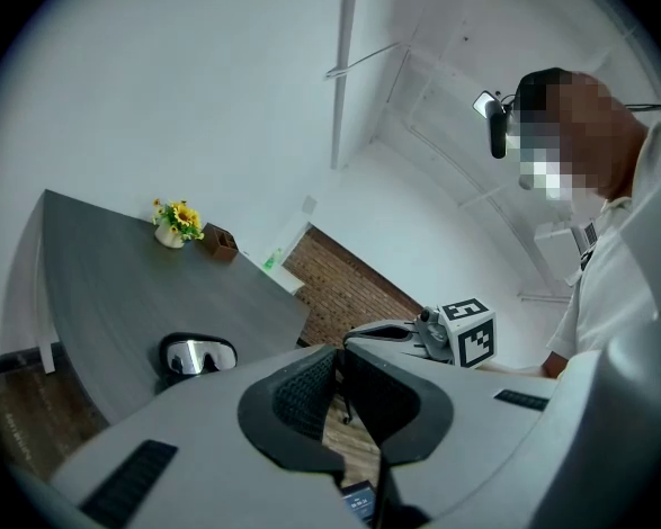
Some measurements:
- The spot at 256,158 — depth?
(a) 83 cm
(b) 30 cm
(c) 50 cm
(d) 18 cm
- (a)
- How far apart are the spot at 222,207 and the spot at 463,162 in real space, point to point?
(a) 966 cm
(b) 252 cm
(c) 493 cm
(d) 129 cm
- (b)
- how far away is the spot at 331,176 from the camera in this shot
(a) 713 cm
(b) 198 cm
(c) 105 cm
(d) 376 cm
- (b)
- Who's closer to the camera, the spot at 463,162 or the spot at 222,207?
(a) the spot at 222,207
(b) the spot at 463,162
- (a)
- Which lies at a shorter distance from the camera: the spot at 193,202 or the spot at 394,179?
(a) the spot at 193,202
(b) the spot at 394,179
- (a)
- Estimate, in the real 3D scene, the distance from the spot at 187,335 to the spot at 331,176.
(a) 448 cm
(b) 215 cm
- (b)
- depth of the spot at 187,335
(a) 13 cm
(b) 25 cm
- (b)
